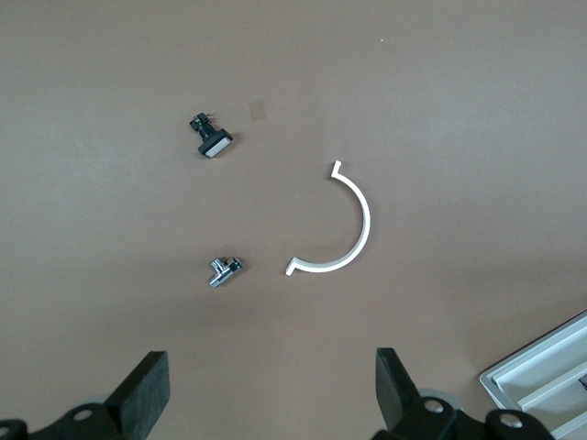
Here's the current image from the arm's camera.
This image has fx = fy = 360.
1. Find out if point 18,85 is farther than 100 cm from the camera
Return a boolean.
false
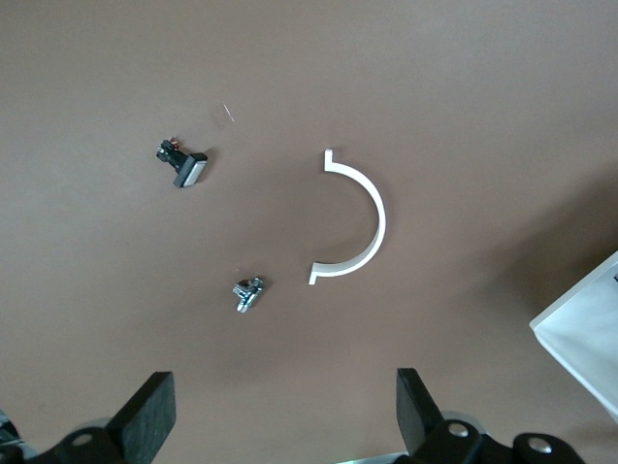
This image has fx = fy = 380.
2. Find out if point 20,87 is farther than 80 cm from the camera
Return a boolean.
false
